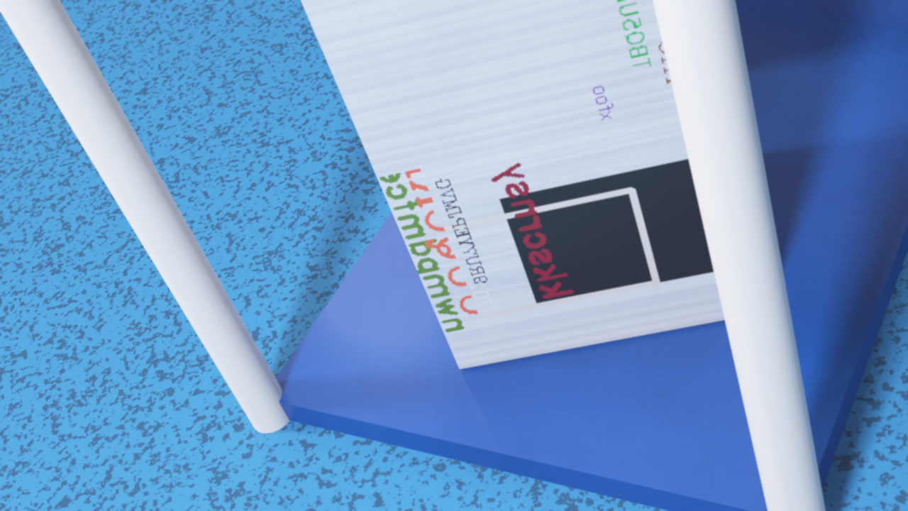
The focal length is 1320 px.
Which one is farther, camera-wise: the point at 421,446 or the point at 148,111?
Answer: The point at 148,111 is deeper.
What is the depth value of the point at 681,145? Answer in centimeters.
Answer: Depth: 30.3 cm.
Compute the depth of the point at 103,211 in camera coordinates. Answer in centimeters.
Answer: About 47.7 cm from the camera.
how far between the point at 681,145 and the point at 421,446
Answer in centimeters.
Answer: ~10.7 cm
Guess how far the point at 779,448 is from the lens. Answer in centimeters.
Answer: Estimated at 26.6 cm.
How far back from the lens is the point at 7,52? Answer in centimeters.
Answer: It's 59.1 cm away.
